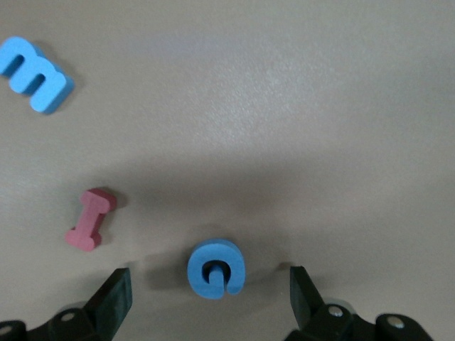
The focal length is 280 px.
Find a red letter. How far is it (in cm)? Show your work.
Position in the image: (90, 219)
Endpoints: (79, 248), (103, 189)
Span in pixels = √((103 - 79)² + (248 - 189)²) = 64 px
Actual span ≈ 3.3 cm
Distance = focal length · actual span / span in pixels = 280 · 3.3 / 64 = 14.4 cm
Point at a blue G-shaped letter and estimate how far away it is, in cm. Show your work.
Position in the image: (215, 268)
Endpoints: (188, 276), (244, 261)
Span in pixels = √((244 - 188)² + (276 - 261)²) = 58 px
Actual span ≈ 3.2 cm
Distance = focal length · actual span / span in pixels = 280 · 3.2 / 58 = 15.4 cm
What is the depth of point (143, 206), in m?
0.151
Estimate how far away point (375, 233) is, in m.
0.151
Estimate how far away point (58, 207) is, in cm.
15.2
